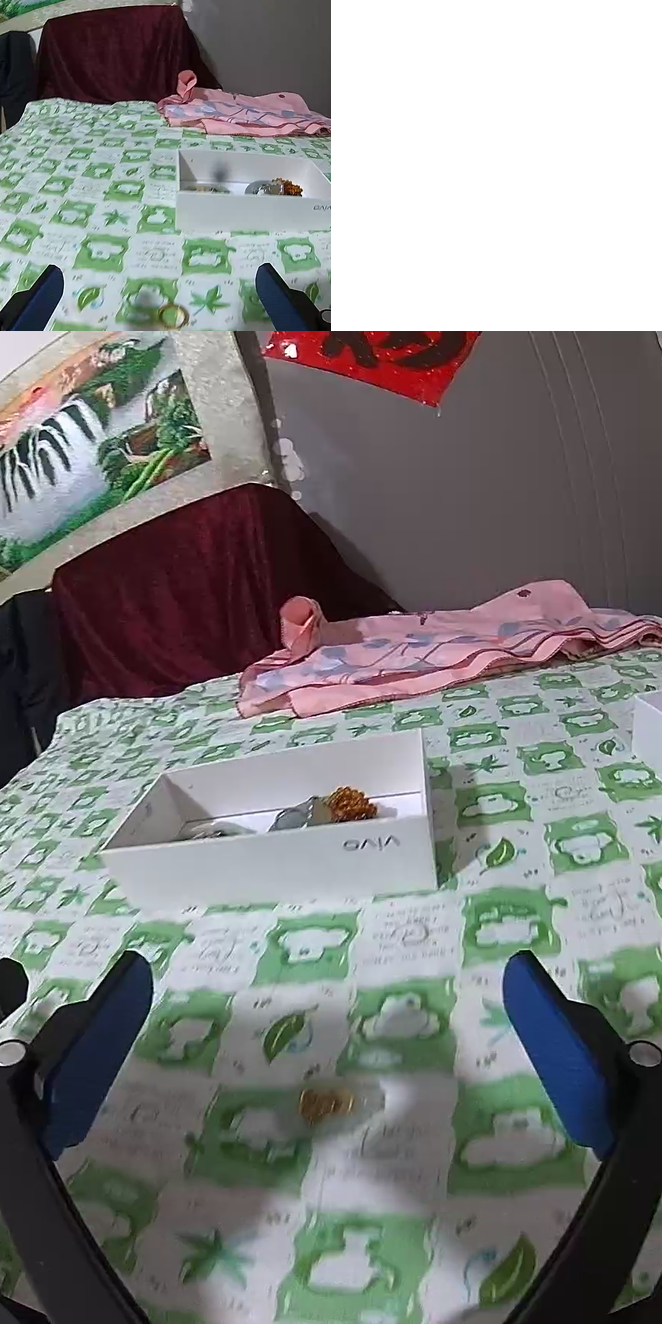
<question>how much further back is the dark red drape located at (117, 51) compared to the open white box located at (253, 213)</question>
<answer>About 38.1 cm.</answer>
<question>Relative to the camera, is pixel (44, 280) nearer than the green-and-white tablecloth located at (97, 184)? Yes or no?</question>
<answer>Yes.</answer>
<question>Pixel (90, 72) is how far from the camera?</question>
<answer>62.4 cm, roughly.</answer>
